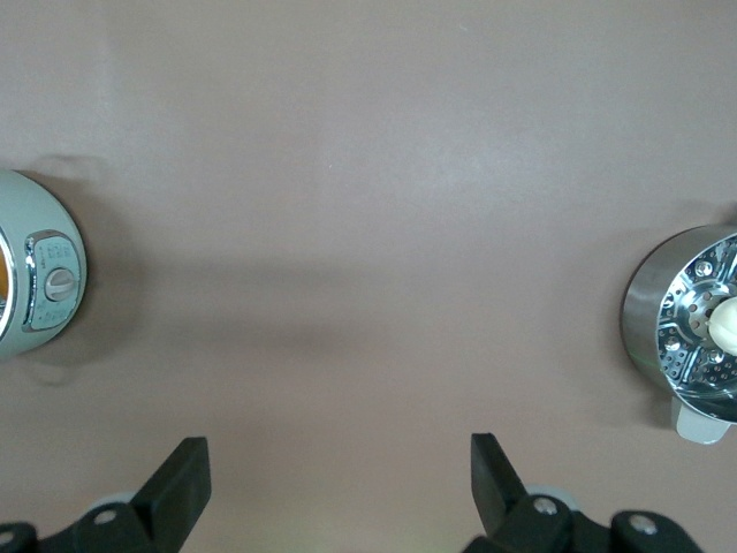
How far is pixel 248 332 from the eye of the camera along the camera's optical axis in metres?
0.61

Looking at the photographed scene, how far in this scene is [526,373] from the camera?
0.61m

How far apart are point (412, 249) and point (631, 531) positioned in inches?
19.73

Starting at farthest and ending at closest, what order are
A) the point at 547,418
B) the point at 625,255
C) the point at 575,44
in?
the point at 547,418, the point at 625,255, the point at 575,44

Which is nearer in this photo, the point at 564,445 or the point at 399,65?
the point at 399,65

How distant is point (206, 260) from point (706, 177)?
65.6 cm

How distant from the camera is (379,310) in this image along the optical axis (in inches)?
23.65

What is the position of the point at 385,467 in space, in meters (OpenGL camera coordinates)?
(0.020, -0.270, -0.635)

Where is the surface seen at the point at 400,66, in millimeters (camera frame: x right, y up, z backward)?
(36, 264, -553)

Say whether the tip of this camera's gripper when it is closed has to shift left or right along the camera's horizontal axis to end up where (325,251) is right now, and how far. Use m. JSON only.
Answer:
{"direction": "left", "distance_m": 0.050}

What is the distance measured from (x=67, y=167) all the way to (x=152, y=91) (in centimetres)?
15.6

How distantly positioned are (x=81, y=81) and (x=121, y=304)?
0.30 m

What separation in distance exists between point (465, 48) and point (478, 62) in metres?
0.02

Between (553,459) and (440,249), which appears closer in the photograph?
(440,249)

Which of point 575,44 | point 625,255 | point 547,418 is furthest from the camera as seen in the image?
point 547,418

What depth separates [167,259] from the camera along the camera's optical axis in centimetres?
60.2

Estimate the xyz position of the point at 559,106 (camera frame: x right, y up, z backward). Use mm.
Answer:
(234, 214, -552)

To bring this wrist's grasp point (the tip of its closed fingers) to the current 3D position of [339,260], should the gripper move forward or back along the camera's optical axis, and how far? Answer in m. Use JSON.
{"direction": "forward", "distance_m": 0.429}

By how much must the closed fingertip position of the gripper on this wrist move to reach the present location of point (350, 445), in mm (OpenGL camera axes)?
(-19, -178, -469)

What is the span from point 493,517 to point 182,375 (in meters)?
0.59

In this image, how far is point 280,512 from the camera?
0.65 m

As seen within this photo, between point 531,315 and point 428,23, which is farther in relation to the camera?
point 531,315

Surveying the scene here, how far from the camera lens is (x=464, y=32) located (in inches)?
21.41

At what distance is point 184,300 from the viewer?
0.61 metres

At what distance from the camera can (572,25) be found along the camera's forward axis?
538mm

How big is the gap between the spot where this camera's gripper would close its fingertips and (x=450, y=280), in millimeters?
446

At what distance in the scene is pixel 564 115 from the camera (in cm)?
55.4
